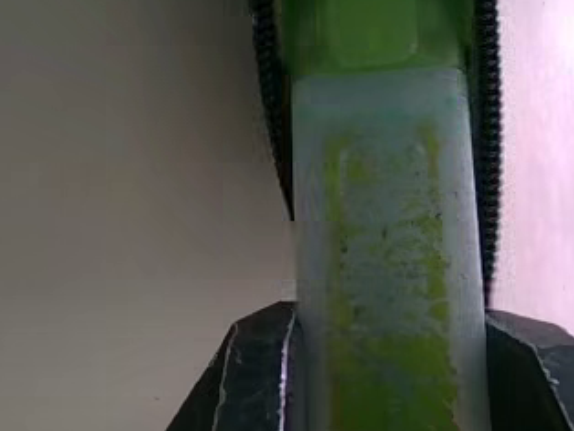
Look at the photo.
Input: the depth at pixel [392, 209]? Round it. Tell me briefly.
Output: I'd estimate 9 cm.
Input: Compute the norm of the vector from the highlighter at [384, 360] to pixel [392, 209]. Round it. Tell me briefly.
Output: Roughly 2 cm.
Input: Please estimate how far pixel [311, 125] lies from pixel [364, 245]. Round it. Tell me briefly.
Output: My estimate is 2 cm.
Input: Is distance camera to pixel [313, 13] smaller than 7.1 cm? Write 1 for yes and 0 for no.
Output: 0
Input: I need to know: is pixel [421, 115] over 4.6 cm from the camera? Write 1 for yes and 0 for no.
Output: 1
Input: How far away from the viewer does pixel [545, 349] sit? Round it. Tell me briefly.
Output: I'd estimate 7 cm.
Input: How much distance separates the camera from the highlighter at [384, 360]? Round it. Tell me briefly.
Output: Looks like 8 cm.
